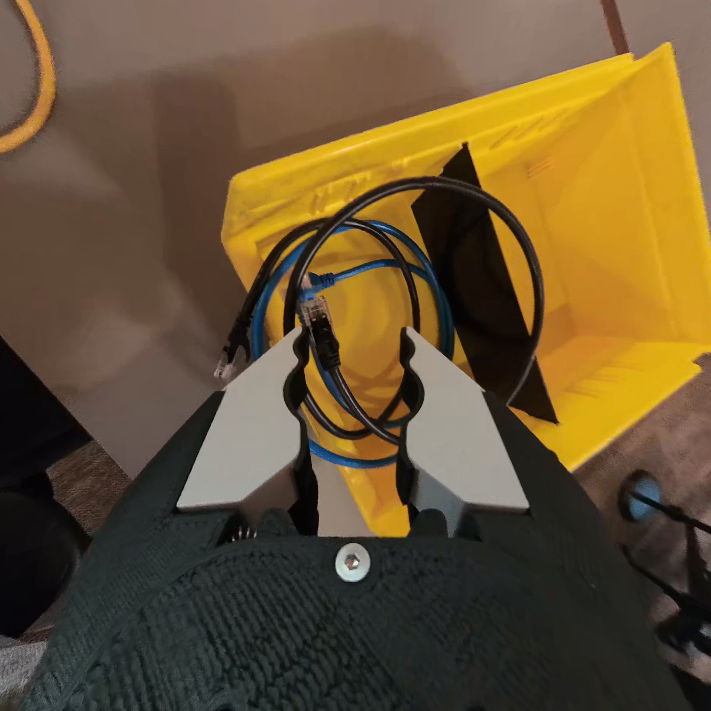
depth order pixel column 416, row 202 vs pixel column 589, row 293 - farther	pixel column 589, row 293
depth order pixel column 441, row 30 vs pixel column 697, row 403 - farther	pixel column 697, row 403
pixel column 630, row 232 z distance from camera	236 millimetres
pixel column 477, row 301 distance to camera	227 millimetres
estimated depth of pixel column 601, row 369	250 millimetres
